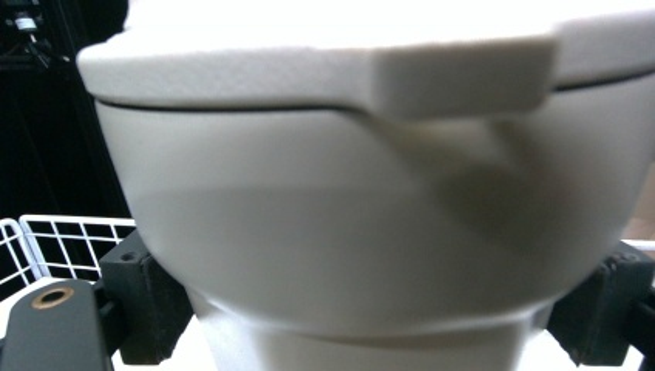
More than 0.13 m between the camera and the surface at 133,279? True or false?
false
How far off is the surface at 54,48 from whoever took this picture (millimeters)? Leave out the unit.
955
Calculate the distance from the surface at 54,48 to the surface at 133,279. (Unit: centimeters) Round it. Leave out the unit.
122
